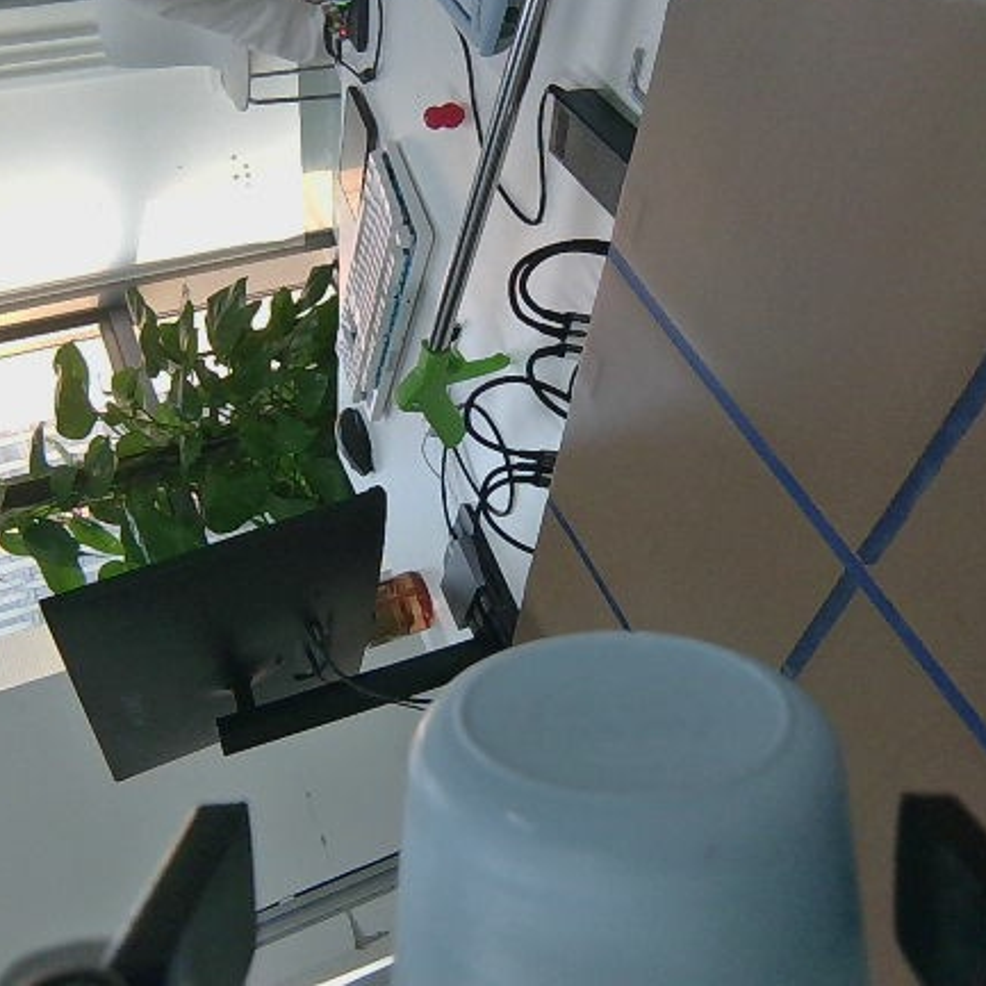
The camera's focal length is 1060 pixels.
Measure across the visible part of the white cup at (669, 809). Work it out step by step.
Real size ≈ 5.6 cm
Edge pixels: (406, 809), (845, 809)
Size in pixels = 845 - 406 = 439 px
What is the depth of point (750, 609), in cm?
58.1
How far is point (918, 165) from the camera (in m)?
0.39
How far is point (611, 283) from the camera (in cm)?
62.7
